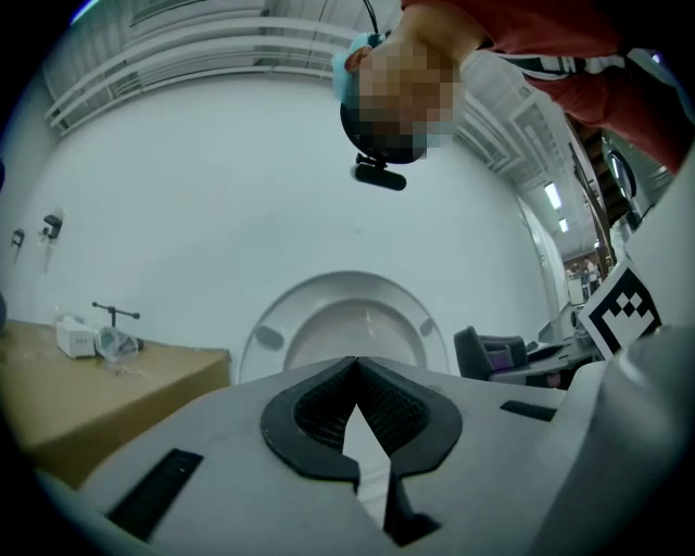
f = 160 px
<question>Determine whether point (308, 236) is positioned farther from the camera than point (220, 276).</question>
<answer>yes</answer>
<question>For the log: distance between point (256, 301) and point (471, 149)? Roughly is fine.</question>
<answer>It's about 2629 mm.</answer>
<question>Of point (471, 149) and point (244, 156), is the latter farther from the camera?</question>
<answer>no</answer>
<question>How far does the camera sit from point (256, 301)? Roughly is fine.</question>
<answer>About 421 mm from the camera.</answer>
